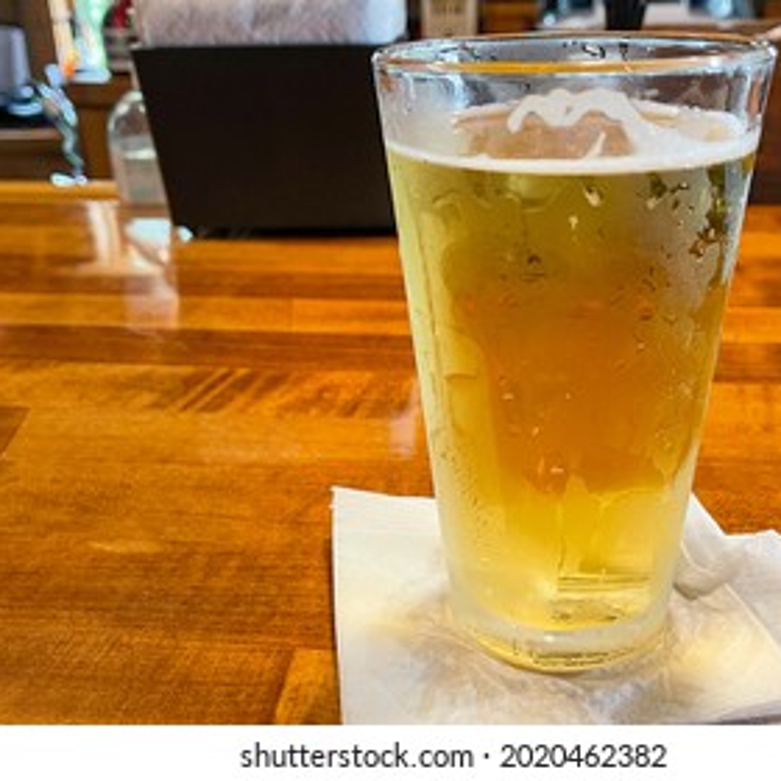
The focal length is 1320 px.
Input: Please report the distance between the lens and the white paper napkin located at (701, 673). No need to be exact. Tell me briefly.
Output: I'd say 327 mm.
Input: Which is the more faraway one, the white beer foam located at (637, 124) or the spot at (65, 612)? Tell me briefly.
Output: It's the spot at (65, 612).
Input: Based on this photo, what's the distance between the white beer foam located at (637, 124) and the white paper napkin located at (701, 673)? No need to be exact. Tell me briefly.
Output: That's roughly 136 mm.
Input: Camera distance of the glass of beer located at (564, 313)? No need to be exact. Tell me briefly.
Output: Estimated at 300 mm.
Input: the depth at the glass base located at (562, 640)? No need to be exact. Tell me briefly.
Output: The camera is 330 mm from the glass base located at (562, 640).
Input: Guess how far the spot at (539, 182) is from the lens. No need to be exact. Tell me briefly.
Output: Approximately 290 mm.
Input: Range to the spot at (570, 196)? No need to be exact. Tell me briefly.
Output: That's 290 mm.
